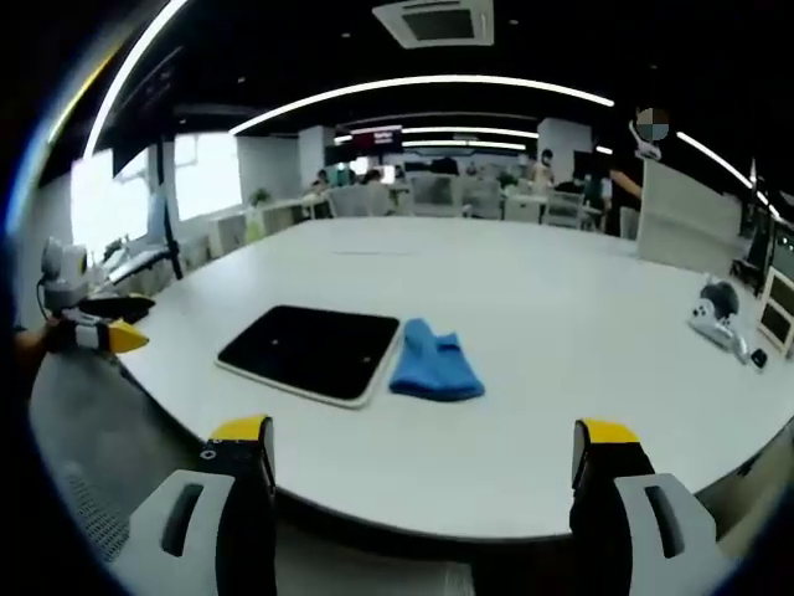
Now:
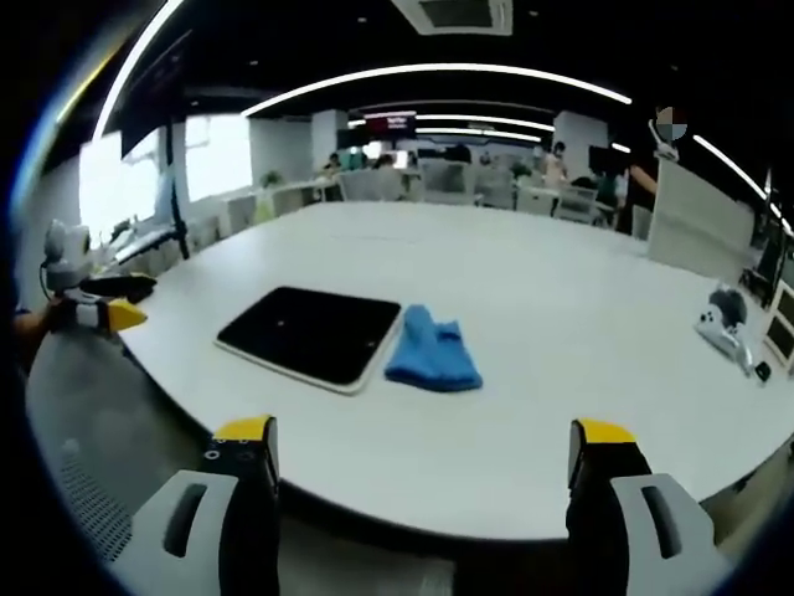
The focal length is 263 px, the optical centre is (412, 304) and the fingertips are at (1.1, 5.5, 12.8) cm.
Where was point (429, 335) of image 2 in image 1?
[430, 348]
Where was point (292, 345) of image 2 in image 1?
[294, 363]
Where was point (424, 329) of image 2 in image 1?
[425, 342]
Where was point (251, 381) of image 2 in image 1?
[254, 400]
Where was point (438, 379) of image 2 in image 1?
[443, 389]
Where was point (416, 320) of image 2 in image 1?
[416, 334]
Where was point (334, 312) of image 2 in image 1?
[333, 329]
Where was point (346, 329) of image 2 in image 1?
[347, 345]
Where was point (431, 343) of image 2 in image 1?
[432, 355]
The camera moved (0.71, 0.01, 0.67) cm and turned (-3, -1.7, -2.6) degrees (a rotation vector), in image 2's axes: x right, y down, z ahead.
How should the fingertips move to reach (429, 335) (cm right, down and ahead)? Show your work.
Match in image 1: (430, 348)
Lens distortion: small
Corrected for the turn = (430, 348) rotated by (3, 1.7, 2.6) degrees = (436, 335)
Shift in x = 436 - 429 = 7 px, too small to triangulate
Estimated depth ≈ 26.8 cm
Right of the camera = (x - centre x) × depth / focal length = (429 - 412) × 26.8 / 263 = 1.7 cm
Down from the camera = (y - centre y) × depth / focal length = (335 - 304) × 26.8 / 263 = 3.2 cm
Offset = (right, down, depth) - fingertips = (1.7, 3.2, 26.8) - (1.1, 5.5, 12.8) = (0.6, -2.3, 14.0) cm
Between the fingers? no
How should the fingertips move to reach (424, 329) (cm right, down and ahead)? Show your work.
Match in image 1: (425, 342)
Lens distortion: small
Corrected for the turn = (425, 342) rotated by (3, 1.7, 2.6) degrees = (431, 329)
Shift in x = 431 - 424 = 7 px, too small to triangulate
Estimated depth ≈ 27.5 cm
Right of the camera = (x - centre x) × depth / focal length = (424 - 412) × 27.5 / 263 = 1.3 cm
Down from the camera = (y - centre y) × depth / focal length = (329 - 304) × 27.5 / 263 = 2.6 cm
Offset = (right, down, depth) - fingertips = (1.3, 2.6, 27.5) - (1.1, 5.5, 12.8) = (0.2, -2.9, 14.7) cm
Between the fingers? no
